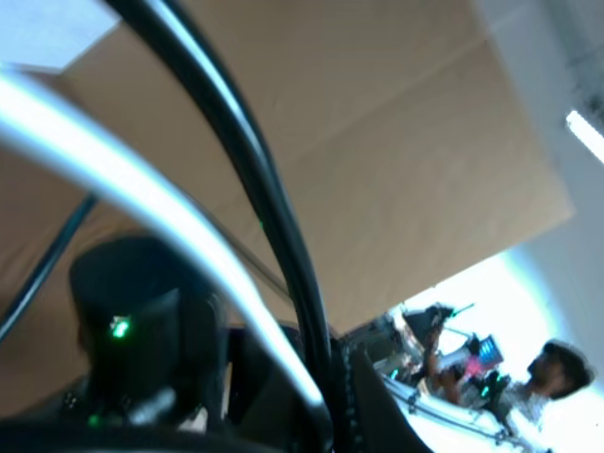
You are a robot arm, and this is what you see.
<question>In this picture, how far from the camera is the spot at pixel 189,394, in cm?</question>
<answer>Around 22.3 cm</answer>
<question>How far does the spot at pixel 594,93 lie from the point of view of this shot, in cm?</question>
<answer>Around 292.5 cm</answer>
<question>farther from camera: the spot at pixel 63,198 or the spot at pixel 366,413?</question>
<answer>The spot at pixel 63,198</answer>
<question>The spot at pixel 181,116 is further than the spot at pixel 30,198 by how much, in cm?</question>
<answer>Around 23.1 cm</answer>
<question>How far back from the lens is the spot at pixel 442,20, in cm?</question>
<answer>Around 74.8 cm</answer>
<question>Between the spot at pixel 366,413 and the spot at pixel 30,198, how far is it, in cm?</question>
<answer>Around 72.7 cm</answer>
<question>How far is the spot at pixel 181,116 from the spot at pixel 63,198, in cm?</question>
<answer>Around 29.2 cm</answer>
